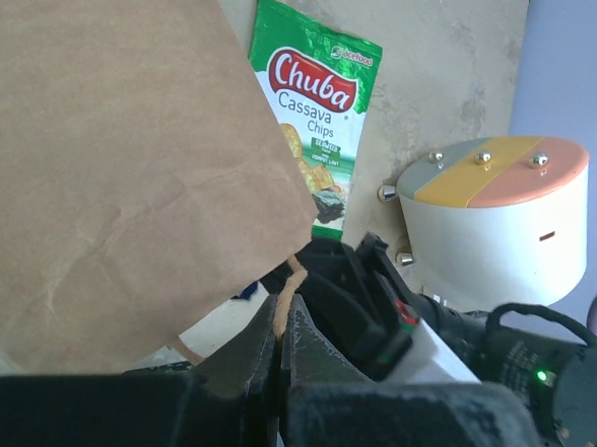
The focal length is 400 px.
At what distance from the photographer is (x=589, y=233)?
2.438ft

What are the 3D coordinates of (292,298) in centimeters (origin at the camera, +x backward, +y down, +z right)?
(-13.6, 2.6, -0.2)

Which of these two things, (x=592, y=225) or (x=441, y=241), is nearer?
(x=441, y=241)

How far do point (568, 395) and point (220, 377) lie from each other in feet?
0.643

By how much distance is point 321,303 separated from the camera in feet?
0.742

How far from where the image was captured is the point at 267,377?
0.075m

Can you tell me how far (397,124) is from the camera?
2.073 ft

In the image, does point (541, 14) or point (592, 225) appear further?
point (541, 14)

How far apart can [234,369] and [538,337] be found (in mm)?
210

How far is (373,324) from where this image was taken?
200 millimetres

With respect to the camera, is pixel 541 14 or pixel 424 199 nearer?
pixel 424 199

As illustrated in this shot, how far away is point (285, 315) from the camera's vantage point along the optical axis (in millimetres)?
116

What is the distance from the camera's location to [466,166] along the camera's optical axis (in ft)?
1.820

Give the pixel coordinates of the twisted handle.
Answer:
(285, 287)

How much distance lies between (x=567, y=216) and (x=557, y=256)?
0.052m

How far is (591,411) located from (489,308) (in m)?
0.347

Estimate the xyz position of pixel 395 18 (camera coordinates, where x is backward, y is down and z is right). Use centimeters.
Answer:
(-59.9, -31.0, 14.7)

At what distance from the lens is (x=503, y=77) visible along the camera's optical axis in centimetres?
79.5
